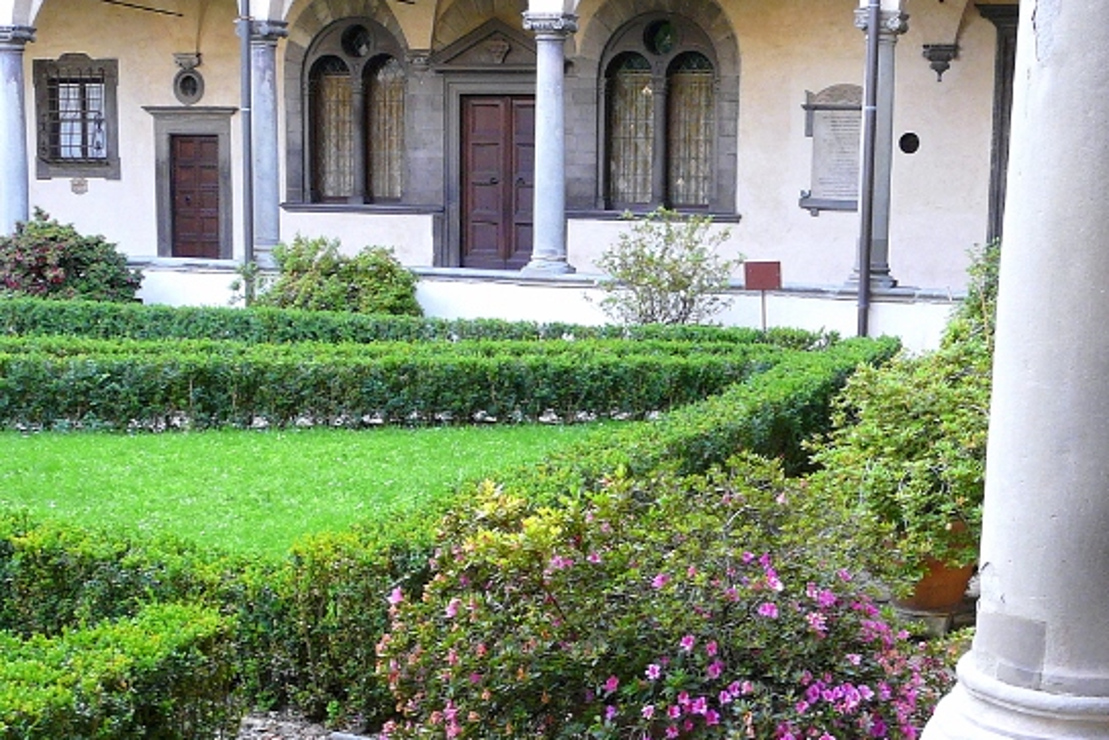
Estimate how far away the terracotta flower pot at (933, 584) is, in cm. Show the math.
Endpoints: (899, 603), (974, 564)
True size ≈ 33.4 cm
Apparent size = √((974 − 899)² + (603 − 564)²) = 85 px
Focal length ≈ 1620 px
Depth = focal length × true size / apparent size = 1620 × 33.4 / 85 = 636.6 cm
